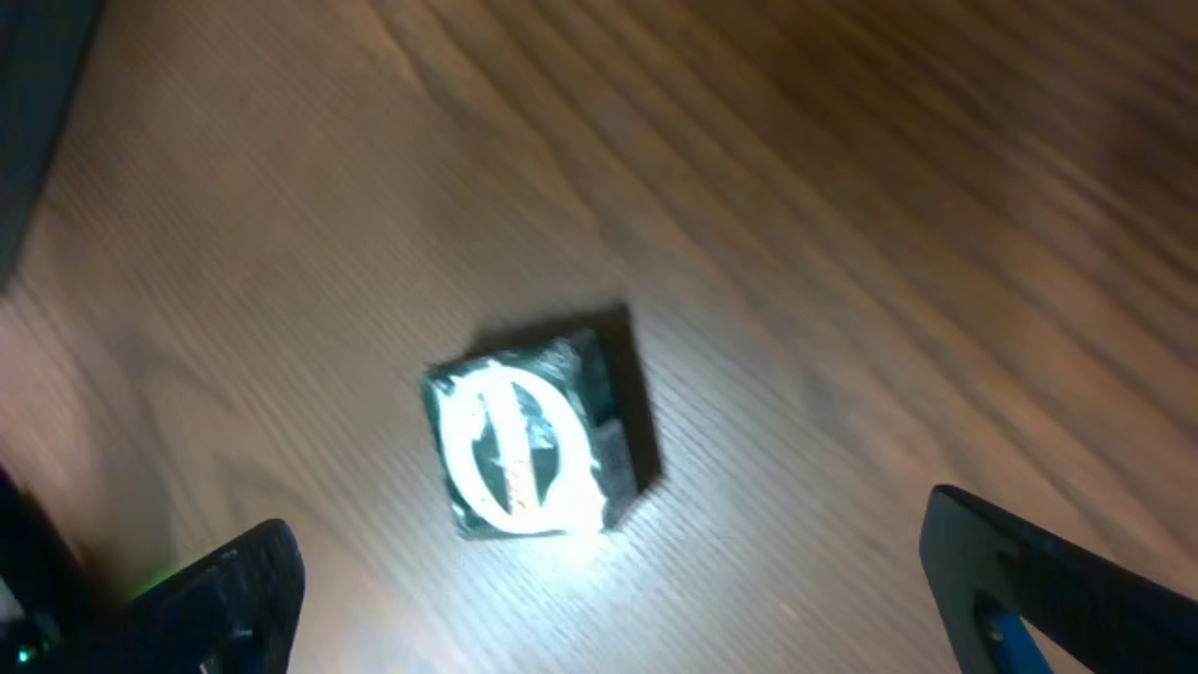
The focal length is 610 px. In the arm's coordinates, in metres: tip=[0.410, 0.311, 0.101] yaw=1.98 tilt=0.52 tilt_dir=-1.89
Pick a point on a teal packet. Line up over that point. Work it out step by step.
Teal packet: pixel (530, 439)
Spot straight below the gripper: (727, 414)
Offset right in the image ~ -0.060 m
Offset up in the image ~ -0.009 m
Image right, in the arm's axes = (cos(yaw), sin(yaw)) = (cos(1.98), sin(1.98)) = (-0.398, 0.917)
Image up, in the arm's axes = (-sin(yaw), cos(yaw)) = (-0.917, -0.398)
Move = offset right * image right + offset up * image up = -0.060 * (-0.398, 0.917) + (-0.009) * (-0.917, -0.398) = (0.032, -0.051) m
Goal = tip + move = (0.410, 0.311) + (0.032, -0.051) = (0.442, 0.260) m
Distance to move = sqrt(0.032**2 + (-0.051)**2) = 0.060 m
Lined up before the move (within 0.02 m)? 0.060 >= 0.02, so no
